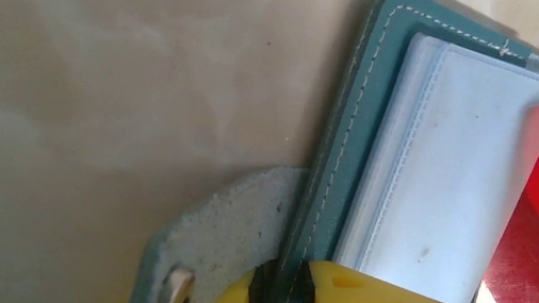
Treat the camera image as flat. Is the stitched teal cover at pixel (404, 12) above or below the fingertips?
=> The stitched teal cover at pixel (404, 12) appears above the fingertips in the camera image.
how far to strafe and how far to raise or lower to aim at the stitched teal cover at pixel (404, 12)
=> Relative to where the gripper currently aims, the stitched teal cover at pixel (404, 12) lies 2.3cm right and 5.7cm up.
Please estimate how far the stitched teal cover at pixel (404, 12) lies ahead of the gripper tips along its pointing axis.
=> Projected onto the approach axis, the distance from the fingertips to the stitched teal cover at pixel (404, 12) comes to 1.3cm.
